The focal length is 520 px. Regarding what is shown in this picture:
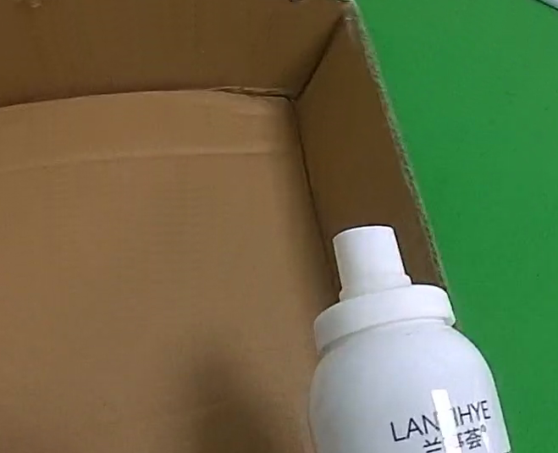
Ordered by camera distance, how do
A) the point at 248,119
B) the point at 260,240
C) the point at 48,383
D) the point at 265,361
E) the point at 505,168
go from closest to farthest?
the point at 48,383 < the point at 265,361 < the point at 260,240 < the point at 248,119 < the point at 505,168

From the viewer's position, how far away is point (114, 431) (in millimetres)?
189

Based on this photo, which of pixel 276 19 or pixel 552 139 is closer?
pixel 276 19

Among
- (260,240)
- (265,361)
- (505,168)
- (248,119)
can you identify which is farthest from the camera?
(505,168)

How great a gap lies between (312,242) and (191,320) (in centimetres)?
7.2

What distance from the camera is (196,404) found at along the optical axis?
20.3 centimetres

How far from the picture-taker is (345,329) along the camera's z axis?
0.115 meters

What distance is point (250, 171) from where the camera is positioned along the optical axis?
10.73 inches

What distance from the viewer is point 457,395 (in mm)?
99

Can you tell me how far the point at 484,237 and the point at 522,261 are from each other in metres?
0.032

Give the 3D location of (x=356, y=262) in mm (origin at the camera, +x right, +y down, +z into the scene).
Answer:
(19, 9, 126)

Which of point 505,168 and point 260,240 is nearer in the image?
point 260,240

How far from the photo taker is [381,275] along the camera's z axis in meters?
0.123

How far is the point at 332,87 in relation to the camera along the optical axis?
0.890 ft

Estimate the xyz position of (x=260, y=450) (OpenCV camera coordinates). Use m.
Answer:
(-0.010, 0.088, 0.199)

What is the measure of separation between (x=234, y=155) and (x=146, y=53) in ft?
0.260

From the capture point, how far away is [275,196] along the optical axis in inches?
10.56

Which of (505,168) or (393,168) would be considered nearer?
(393,168)

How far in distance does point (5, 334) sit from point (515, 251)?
293 mm

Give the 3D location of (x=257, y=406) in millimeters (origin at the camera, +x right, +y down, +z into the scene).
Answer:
(-10, 73, 209)

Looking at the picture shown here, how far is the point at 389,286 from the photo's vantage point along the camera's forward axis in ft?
0.397

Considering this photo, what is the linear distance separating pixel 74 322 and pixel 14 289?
33mm

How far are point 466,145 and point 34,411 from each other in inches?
12.36
